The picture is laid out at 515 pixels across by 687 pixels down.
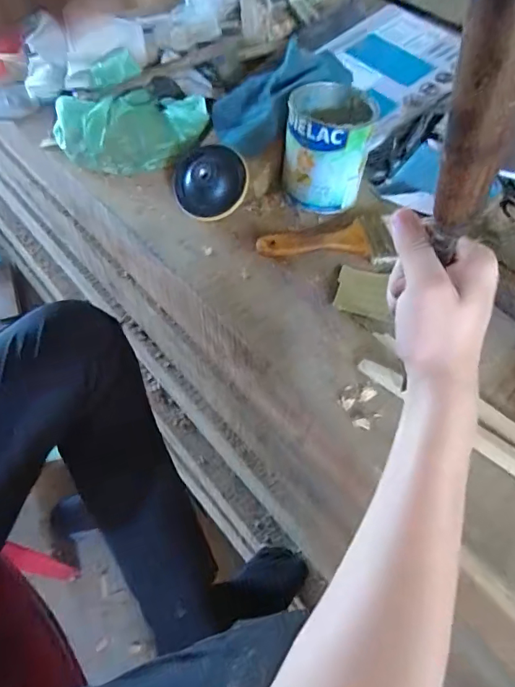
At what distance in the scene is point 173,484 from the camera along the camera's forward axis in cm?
58.4

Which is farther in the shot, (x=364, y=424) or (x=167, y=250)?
(x=167, y=250)

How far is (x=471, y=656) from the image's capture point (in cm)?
41.2

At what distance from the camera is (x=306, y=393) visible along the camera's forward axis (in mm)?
410

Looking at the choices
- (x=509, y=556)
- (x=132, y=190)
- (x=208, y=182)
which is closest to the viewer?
(x=509, y=556)

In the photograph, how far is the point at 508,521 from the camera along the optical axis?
345mm

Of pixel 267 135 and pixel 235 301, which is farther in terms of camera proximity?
pixel 267 135

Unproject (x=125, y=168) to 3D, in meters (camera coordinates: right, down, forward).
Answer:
(-0.168, -0.225, 0.577)

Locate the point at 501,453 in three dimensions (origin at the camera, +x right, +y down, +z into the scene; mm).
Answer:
(198, 89, 363)

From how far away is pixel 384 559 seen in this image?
234mm

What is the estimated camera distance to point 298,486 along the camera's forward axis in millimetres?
545

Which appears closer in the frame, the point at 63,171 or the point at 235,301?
the point at 235,301

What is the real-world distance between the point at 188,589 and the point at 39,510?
0.513m

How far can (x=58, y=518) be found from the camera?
0.923 metres

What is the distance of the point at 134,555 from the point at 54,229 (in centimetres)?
57.7

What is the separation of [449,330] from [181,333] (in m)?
0.393

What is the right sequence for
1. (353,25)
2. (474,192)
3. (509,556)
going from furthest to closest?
1. (353,25)
2. (509,556)
3. (474,192)

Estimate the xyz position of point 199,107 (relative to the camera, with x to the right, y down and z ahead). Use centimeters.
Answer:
(-7.3, -29.7, 56.6)

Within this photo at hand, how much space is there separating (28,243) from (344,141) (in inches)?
33.14

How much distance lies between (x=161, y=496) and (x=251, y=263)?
0.318 metres

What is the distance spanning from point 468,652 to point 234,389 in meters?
0.342

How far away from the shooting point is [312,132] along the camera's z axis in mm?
479

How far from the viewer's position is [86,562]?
0.876m
